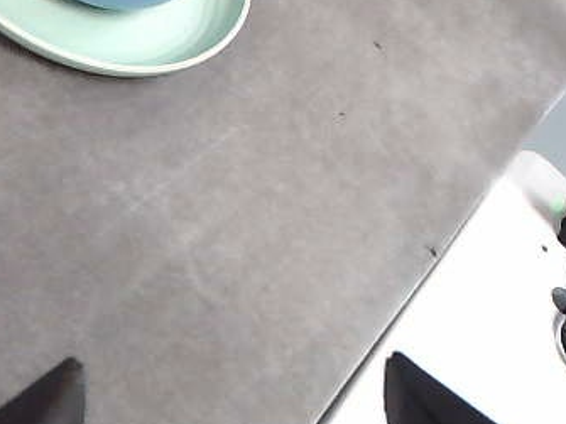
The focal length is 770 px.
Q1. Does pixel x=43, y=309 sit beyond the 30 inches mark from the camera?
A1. no

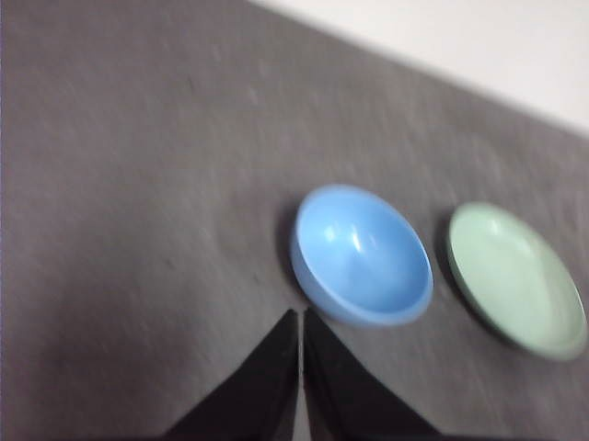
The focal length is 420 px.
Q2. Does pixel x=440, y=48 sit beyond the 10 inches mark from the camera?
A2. yes

